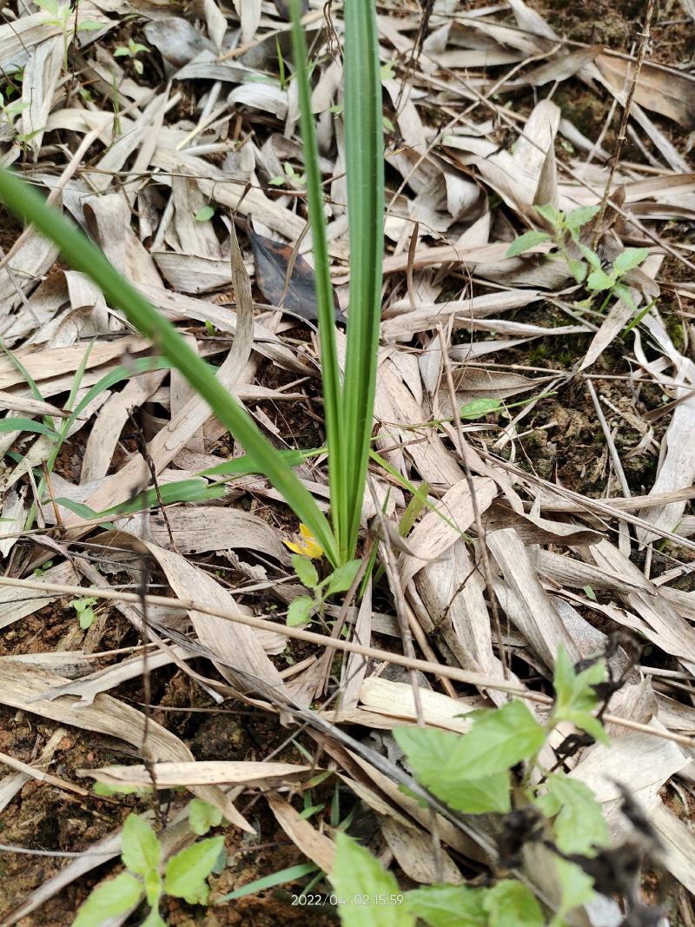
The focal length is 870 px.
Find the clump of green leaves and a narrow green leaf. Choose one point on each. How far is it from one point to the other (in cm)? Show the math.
Clump of green leaves: at (583, 253), depth: about 67.1 cm
Narrow green leaf: at (271, 881), depth: about 41.5 cm
Offset in the image plane: about 42.2 cm
Depth offset = 67.1 - 41.5 = 25.6 cm
Distance = sqrt(offset in the image plane^2 + depth offset^2) = sqrt(42.2^2 + 25.6^2) = 49.4 cm
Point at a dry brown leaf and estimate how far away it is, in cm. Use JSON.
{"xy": [199, 773], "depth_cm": 43.0}
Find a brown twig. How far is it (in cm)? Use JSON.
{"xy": [475, 506], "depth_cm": 47.3}
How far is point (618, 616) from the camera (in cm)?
52.1
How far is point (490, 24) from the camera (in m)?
0.847
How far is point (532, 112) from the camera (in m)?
0.820
